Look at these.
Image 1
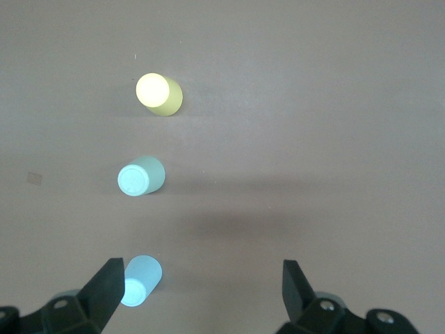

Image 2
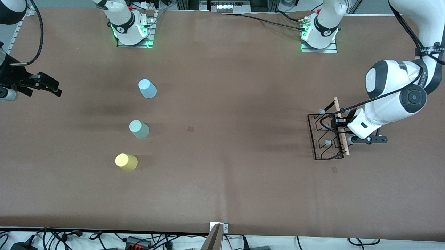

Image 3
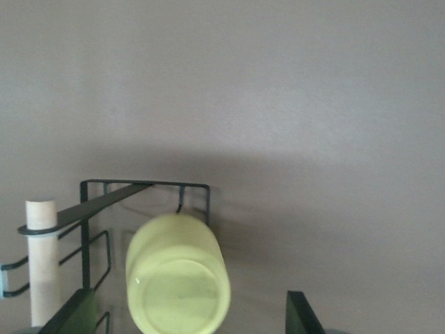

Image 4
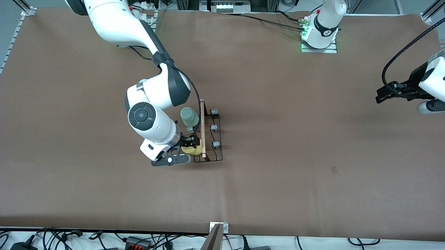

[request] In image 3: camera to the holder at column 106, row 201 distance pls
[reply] Maybe 0.23 meters.
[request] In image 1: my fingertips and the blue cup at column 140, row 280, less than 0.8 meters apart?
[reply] yes
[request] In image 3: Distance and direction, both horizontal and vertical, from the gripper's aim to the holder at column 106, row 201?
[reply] Shift it 0.07 meters to the left and 0.04 meters up.
